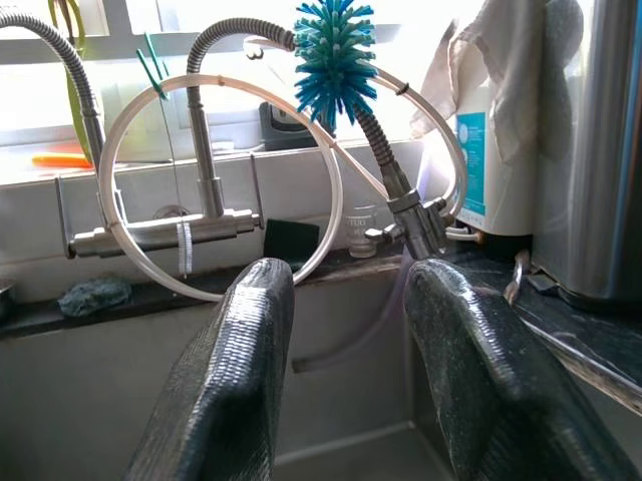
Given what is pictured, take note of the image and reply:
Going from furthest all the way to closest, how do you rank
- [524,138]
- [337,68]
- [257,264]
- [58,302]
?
[58,302]
[524,138]
[337,68]
[257,264]

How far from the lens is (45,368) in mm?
388

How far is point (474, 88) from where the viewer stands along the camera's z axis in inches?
15.23

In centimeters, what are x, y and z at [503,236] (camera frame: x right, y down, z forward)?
(18.6, -0.2, 41.1)

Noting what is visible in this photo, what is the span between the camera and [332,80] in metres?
0.264

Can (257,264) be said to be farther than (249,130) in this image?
No

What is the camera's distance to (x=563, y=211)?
1.027 feet

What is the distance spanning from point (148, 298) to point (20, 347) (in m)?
0.123

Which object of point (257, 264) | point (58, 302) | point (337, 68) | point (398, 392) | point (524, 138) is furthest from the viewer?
point (398, 392)

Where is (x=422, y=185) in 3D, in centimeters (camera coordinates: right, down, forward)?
(11.4, -6.1, 45.9)

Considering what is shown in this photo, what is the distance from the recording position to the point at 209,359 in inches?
2.38

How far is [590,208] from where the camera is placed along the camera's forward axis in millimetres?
286

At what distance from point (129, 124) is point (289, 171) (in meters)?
0.169

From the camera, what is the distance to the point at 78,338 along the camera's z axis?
0.390 meters

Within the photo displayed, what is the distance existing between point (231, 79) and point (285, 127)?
12.2 cm

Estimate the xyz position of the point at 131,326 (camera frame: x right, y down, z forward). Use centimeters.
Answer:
(-19.3, 8.8, 39.9)

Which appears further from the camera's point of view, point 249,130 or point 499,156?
point 249,130

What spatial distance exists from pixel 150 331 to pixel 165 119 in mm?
220

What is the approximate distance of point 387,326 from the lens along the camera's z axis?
1.545ft

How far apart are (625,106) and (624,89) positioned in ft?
0.036

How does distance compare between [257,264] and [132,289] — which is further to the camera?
[132,289]

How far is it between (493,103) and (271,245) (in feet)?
0.893

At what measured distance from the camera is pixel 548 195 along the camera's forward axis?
33.5cm
